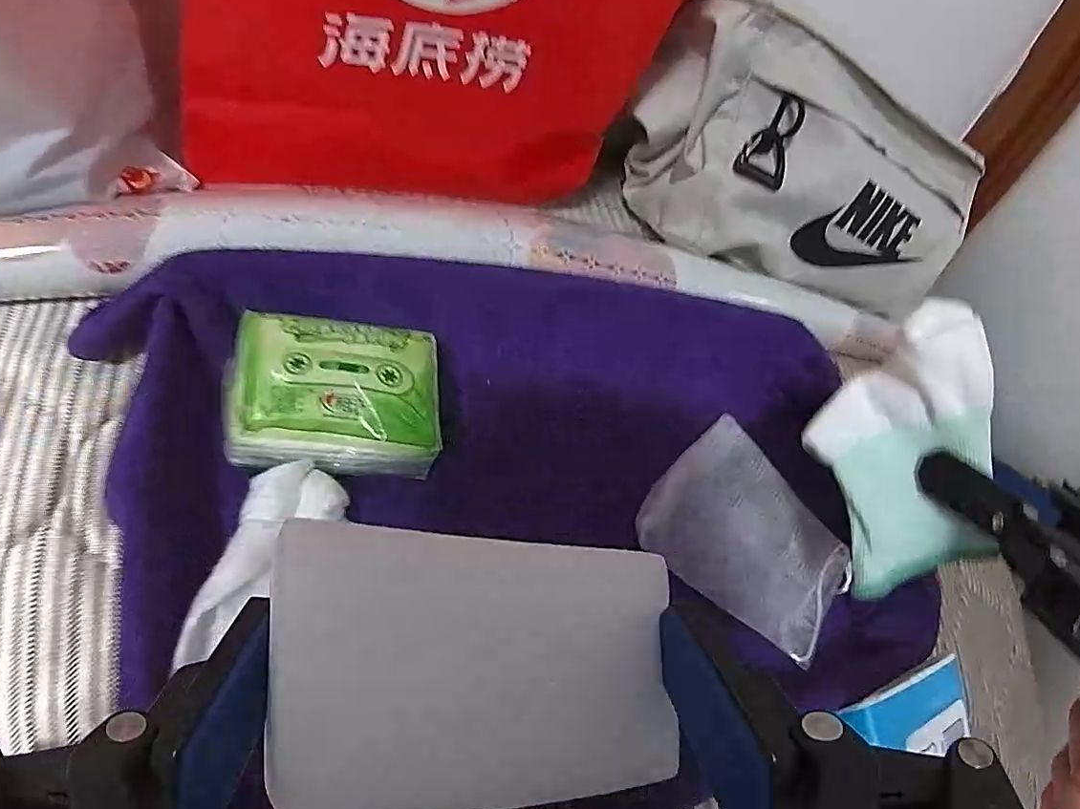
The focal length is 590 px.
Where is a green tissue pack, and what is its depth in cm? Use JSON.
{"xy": [334, 393], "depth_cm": 19.4}
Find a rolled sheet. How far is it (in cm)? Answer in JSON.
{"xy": [5, 258], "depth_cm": 17.6}
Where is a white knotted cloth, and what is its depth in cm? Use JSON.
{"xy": [253, 544], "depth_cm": 16.6}
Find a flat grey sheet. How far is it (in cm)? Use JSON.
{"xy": [468, 673], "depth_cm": 9.9}
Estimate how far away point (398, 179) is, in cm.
28.3
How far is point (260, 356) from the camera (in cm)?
19.0
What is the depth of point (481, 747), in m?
0.10
